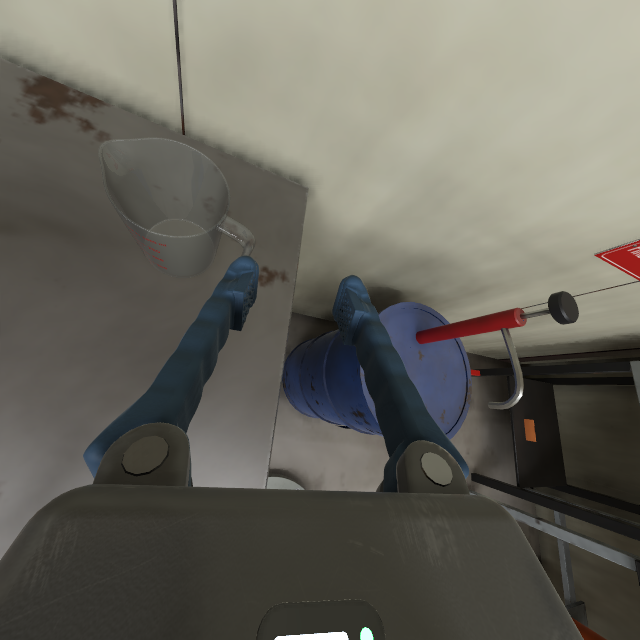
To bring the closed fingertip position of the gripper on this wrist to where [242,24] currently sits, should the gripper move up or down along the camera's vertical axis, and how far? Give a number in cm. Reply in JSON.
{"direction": "up", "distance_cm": 33.8}

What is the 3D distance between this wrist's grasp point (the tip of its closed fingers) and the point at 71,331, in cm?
34.5

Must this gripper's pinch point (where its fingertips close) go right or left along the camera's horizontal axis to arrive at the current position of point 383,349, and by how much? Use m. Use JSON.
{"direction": "right", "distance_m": 0.044}

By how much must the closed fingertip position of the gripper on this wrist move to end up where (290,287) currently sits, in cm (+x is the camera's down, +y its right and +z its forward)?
(-3.8, -3.9, 29.8)

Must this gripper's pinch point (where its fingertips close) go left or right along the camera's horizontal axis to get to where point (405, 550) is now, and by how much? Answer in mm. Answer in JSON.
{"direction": "right", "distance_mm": 31}

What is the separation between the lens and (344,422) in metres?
0.871

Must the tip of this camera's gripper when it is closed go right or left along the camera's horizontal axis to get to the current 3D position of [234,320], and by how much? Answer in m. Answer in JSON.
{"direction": "left", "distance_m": 0.031}

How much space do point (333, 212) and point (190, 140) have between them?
0.312m

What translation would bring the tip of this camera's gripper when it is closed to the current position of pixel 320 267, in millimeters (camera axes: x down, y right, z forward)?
(-159, 16, 718)

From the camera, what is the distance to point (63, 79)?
0.399 meters

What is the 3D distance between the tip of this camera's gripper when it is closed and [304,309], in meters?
1.178

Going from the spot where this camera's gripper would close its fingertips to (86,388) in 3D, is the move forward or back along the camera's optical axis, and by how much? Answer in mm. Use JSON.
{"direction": "forward", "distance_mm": 154}

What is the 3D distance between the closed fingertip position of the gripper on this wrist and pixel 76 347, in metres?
0.340

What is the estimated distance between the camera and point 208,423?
0.375 m

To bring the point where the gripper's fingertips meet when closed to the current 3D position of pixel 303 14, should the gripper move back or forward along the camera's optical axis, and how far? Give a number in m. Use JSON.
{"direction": "forward", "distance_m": 0.128}

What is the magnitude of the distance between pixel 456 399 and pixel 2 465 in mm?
918

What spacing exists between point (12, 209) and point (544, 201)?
0.873m

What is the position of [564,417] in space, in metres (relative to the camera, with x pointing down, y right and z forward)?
(0.671, 1.682, 1.801)

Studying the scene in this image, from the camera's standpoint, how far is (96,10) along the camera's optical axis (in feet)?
1.047

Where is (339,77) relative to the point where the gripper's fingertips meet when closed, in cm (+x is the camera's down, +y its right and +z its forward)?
(-31.2, 4.2, 18.4)
